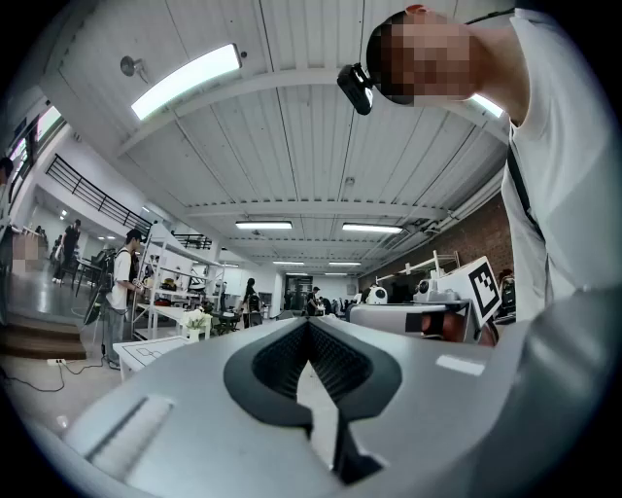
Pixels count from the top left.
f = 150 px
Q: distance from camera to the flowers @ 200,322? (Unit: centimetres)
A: approximately 68.8 centimetres
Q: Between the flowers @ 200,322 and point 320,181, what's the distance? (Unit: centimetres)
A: approximately 227.6 centimetres
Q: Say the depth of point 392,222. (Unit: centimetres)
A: approximately 322.8 centimetres
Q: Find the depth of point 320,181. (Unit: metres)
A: approximately 2.211 metres
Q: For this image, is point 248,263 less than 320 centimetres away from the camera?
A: no
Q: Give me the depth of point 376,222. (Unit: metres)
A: approximately 3.296 metres
